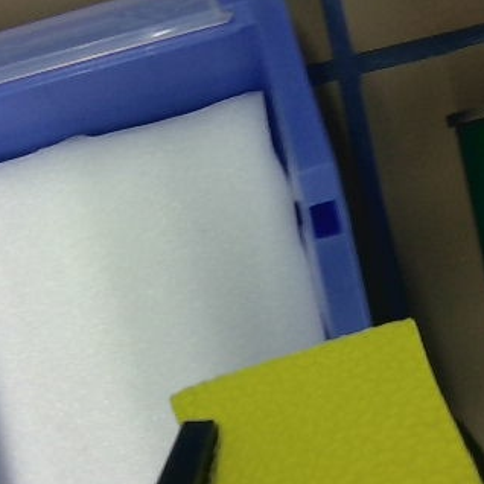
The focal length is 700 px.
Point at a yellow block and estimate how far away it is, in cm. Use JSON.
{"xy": [344, 448], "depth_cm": 13.2}
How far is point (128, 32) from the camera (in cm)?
29.4
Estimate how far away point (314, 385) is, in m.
0.146
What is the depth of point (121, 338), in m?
0.316
